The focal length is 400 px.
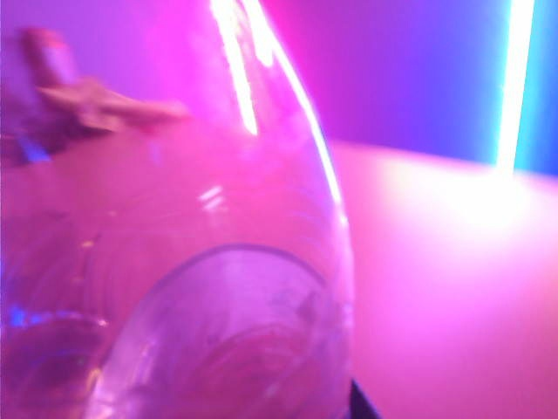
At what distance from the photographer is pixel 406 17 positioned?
1.623 meters

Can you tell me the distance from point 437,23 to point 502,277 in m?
1.496

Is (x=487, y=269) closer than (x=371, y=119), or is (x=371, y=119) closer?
(x=487, y=269)

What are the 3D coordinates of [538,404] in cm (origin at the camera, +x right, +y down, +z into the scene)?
(15.9, 12.3, 24.7)

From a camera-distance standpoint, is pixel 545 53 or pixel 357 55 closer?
pixel 545 53

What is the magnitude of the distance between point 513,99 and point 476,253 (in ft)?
4.515

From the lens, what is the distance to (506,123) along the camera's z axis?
1.546 metres

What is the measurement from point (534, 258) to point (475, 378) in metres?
0.160

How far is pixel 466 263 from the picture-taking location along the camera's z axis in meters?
0.374

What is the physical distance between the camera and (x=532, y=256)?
0.372 m

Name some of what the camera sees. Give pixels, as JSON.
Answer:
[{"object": "bottle", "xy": [174, 262]}]

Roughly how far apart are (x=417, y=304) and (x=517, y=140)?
1.488m

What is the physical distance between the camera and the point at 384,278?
369 mm

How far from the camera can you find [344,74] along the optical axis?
74.62 inches

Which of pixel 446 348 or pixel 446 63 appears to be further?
pixel 446 63

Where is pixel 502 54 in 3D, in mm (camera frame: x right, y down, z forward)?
(802, -563, 1461)

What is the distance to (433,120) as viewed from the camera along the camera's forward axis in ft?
5.671

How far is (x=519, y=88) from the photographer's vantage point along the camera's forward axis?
4.827 feet
